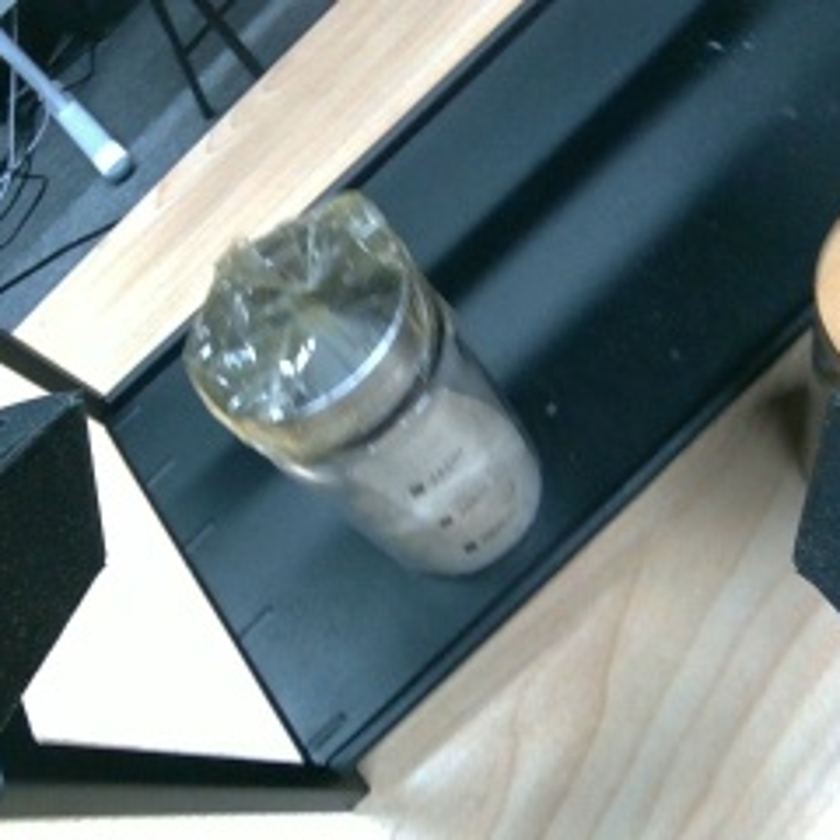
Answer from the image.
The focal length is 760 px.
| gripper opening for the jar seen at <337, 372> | 5.1 cm. |
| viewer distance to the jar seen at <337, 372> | 15.6 cm. |
